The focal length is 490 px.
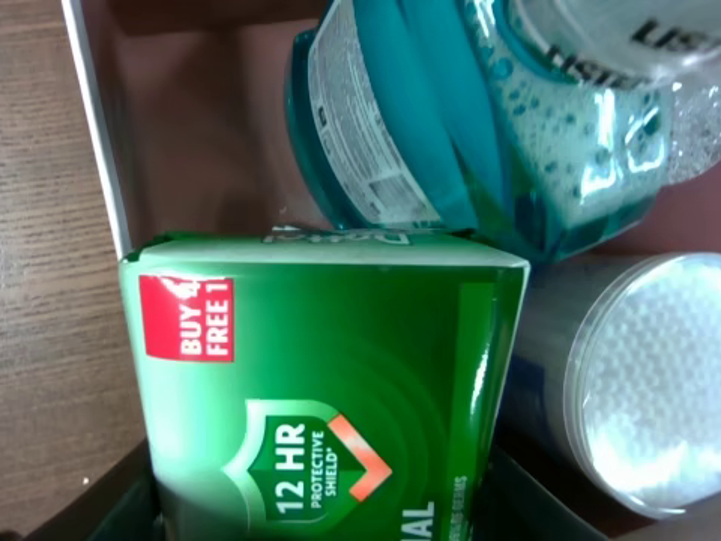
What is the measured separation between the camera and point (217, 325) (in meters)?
0.061

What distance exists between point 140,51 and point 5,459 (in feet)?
0.526

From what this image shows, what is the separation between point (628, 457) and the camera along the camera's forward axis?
5.86 inches

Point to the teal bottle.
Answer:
(440, 137)

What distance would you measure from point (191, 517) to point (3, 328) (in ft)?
0.480

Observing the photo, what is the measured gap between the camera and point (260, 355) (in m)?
0.062

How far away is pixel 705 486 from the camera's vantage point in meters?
0.158

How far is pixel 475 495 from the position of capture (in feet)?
0.243

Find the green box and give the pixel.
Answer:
[320,392]

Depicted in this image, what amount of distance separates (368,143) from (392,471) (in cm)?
7.6

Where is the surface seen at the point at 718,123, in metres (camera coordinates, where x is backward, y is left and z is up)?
(-0.115, -0.079, 0.033)

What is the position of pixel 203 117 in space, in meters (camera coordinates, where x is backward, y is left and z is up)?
(-0.182, 0.060, 0.058)

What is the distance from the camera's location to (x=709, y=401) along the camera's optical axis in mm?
156

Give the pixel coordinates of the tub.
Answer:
[681,377]

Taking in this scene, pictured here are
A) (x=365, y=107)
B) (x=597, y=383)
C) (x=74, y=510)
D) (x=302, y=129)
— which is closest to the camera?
(x=74, y=510)

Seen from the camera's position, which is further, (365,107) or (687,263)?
(687,263)

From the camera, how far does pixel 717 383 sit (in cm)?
15.6

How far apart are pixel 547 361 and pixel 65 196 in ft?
0.571

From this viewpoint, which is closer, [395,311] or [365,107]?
[395,311]

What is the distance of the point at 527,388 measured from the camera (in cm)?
15.5
